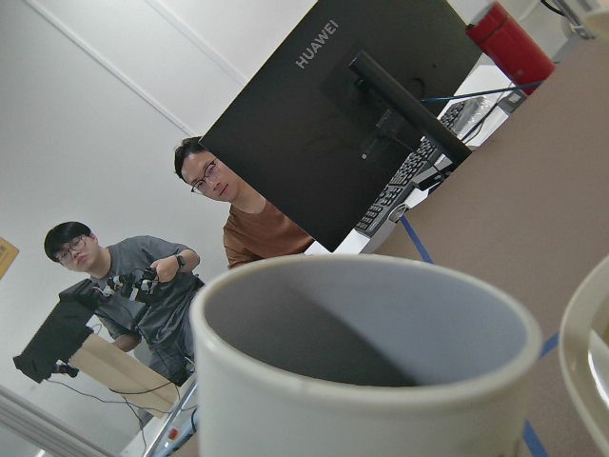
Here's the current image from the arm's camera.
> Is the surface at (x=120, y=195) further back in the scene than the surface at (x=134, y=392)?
yes
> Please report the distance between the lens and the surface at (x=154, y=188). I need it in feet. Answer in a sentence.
From the lens, the surface at (x=154, y=188) is about 8.8 ft away.
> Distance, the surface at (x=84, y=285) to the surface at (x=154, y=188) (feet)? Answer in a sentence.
Going straight from the surface at (x=84, y=285) to the surface at (x=154, y=188) covers 4.1 ft.
